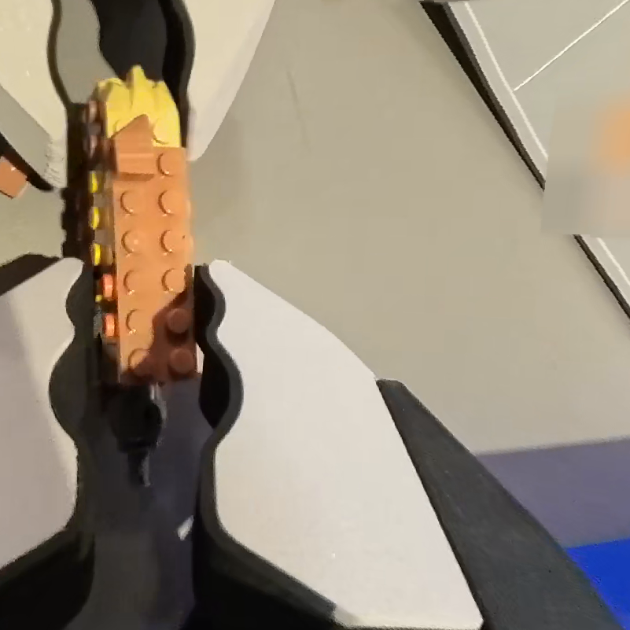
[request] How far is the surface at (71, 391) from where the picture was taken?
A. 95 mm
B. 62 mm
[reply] A
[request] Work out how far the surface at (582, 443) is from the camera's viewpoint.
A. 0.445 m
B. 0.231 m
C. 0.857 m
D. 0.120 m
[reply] B
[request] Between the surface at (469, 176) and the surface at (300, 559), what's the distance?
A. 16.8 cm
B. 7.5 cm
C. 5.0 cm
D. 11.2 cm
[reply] A
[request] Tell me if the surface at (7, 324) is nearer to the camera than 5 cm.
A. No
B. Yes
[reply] A
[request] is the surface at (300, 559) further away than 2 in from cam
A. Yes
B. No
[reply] A
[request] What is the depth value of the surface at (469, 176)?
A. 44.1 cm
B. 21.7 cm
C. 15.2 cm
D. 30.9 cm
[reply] B
